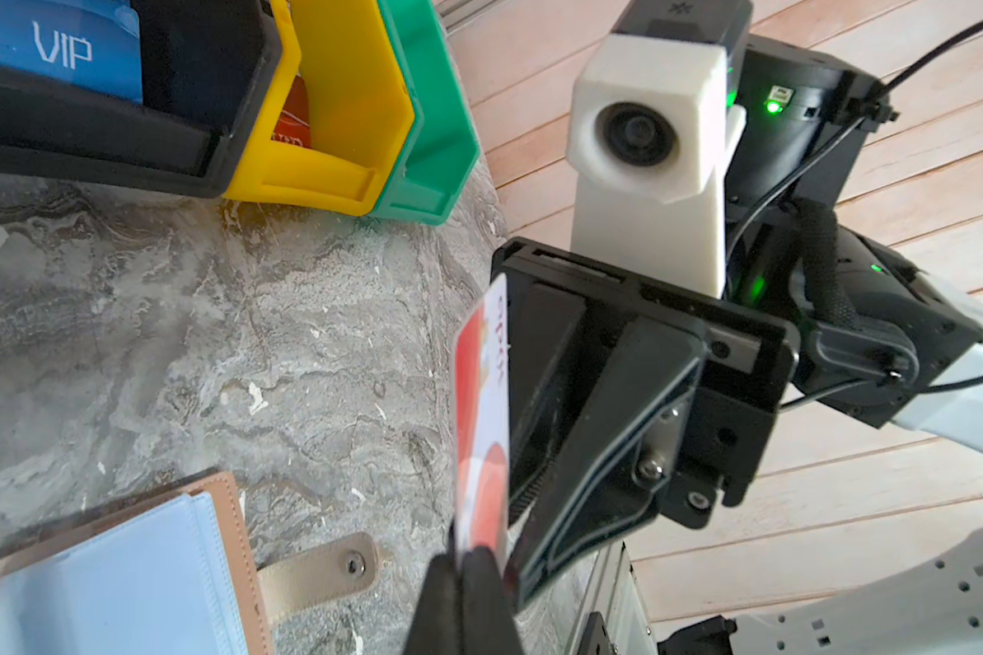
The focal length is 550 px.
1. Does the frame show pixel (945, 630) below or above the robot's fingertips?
below
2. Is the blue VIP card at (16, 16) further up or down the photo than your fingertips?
up
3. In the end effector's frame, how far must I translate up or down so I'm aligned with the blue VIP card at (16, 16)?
7.4 cm up
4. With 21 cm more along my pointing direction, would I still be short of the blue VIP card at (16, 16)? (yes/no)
no
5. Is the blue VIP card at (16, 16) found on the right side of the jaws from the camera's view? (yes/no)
no
